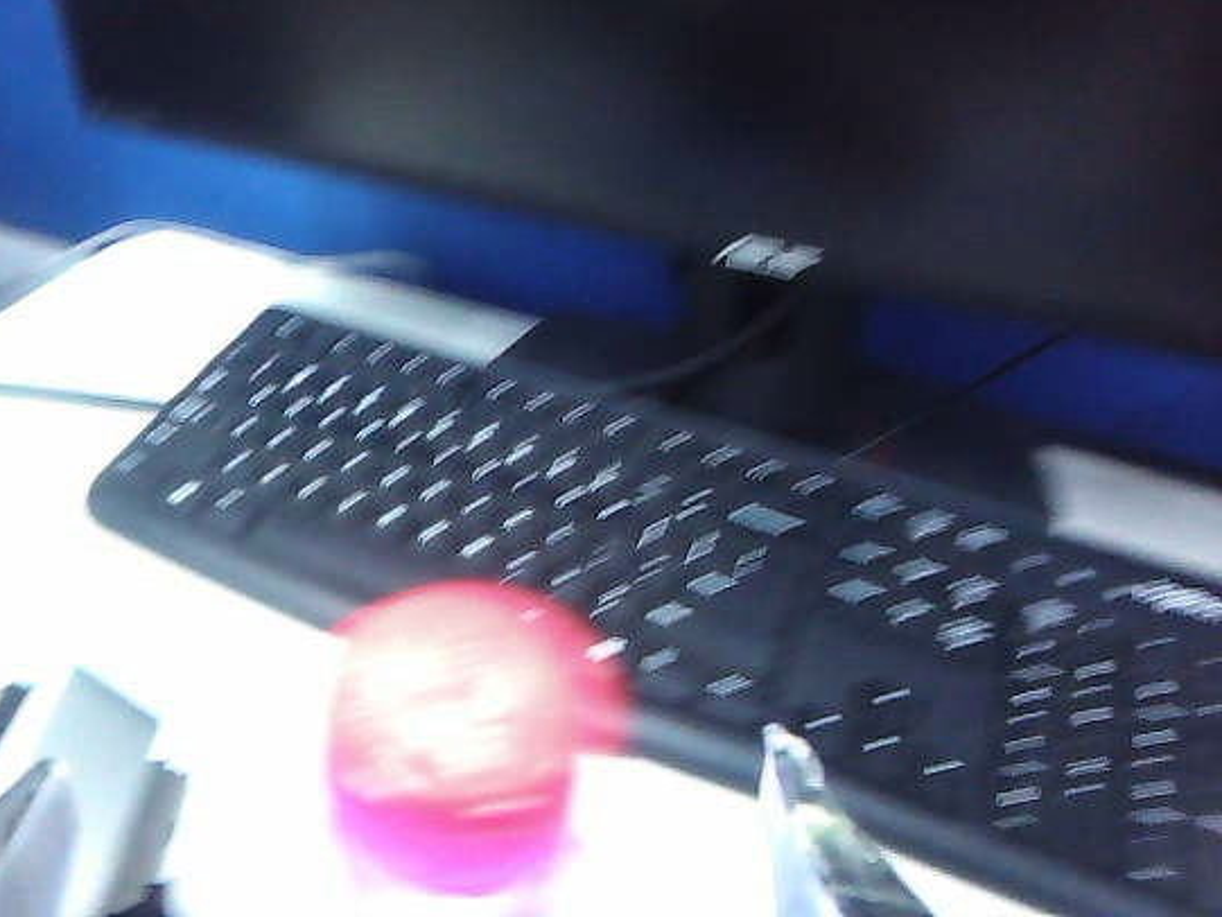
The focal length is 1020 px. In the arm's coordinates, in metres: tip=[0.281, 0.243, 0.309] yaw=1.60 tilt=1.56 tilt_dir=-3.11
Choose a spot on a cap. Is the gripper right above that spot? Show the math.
Cap: pixel (457, 737)
Going straight down, the gripper lands at: (421, 853)
Offset right in the picture ≈ 0.002 m
Offset up in the picture ≈ 0.010 m
Picture right, in the arm's axes = (cos(yaw), sin(yaw)) = (cos(1.60), sin(1.60)) = (-0.029, 1.000)
Picture up, in the arm's axes = (-sin(yaw), cos(yaw)) = (-1.000, -0.029)
Move = offset right × picture right + offset up × picture up = 0.002 × (-0.029, 1.000) + 0.010 × (-1.000, -0.029) = (-0.010, 0.002) m
Target = tip + move = (0.281, 0.243) + (-0.010, 0.002) = (0.271, 0.245) m
Length of the move = √((-0.010)² + 0.002²) = 0.010 m
Lined up (within 0.02 m)? 0.010 < 0.02, so yes
